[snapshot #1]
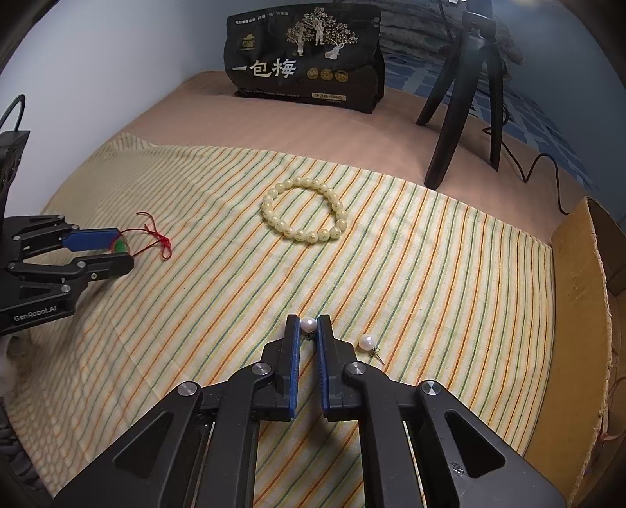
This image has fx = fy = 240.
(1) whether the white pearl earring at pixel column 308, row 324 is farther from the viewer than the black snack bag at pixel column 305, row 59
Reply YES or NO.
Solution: NO
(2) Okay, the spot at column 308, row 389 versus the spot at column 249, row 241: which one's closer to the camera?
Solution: The spot at column 308, row 389
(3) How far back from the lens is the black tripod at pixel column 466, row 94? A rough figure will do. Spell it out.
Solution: One hundred twenty-eight millimetres
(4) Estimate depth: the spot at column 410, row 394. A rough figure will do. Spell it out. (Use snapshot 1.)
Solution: Sixty-seven millimetres
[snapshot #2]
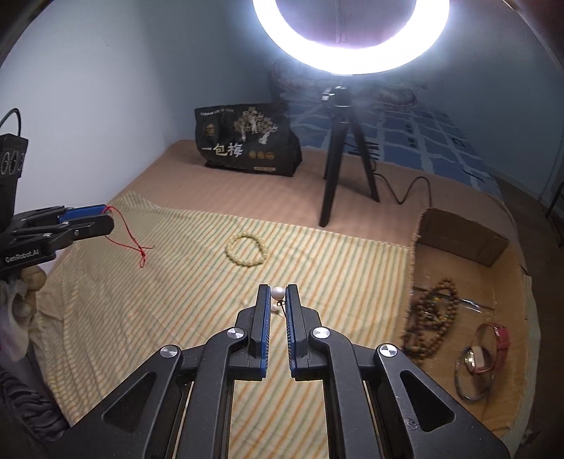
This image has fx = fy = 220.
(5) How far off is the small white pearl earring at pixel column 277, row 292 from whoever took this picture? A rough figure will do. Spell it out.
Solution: One hundred twelve millimetres
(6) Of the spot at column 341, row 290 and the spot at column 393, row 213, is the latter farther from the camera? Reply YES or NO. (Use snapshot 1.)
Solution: YES
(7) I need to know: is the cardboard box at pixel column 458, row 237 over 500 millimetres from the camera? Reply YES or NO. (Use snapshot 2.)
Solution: NO
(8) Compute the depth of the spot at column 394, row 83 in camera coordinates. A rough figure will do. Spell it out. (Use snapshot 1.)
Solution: Three hundred fifty-nine millimetres
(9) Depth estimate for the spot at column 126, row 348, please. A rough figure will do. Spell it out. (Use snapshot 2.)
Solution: Two hundred millimetres
